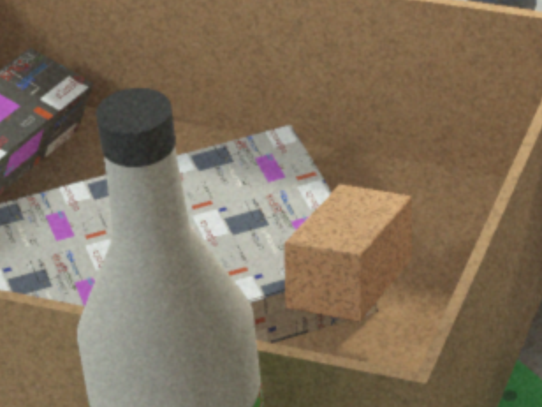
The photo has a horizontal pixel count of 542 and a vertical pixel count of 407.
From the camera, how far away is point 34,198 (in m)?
1.258

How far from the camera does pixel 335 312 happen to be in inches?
44.56

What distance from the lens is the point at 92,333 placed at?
92.6cm

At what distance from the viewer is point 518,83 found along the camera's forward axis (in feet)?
4.096

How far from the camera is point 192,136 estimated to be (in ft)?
4.427

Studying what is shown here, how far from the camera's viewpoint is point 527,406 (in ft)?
3.775
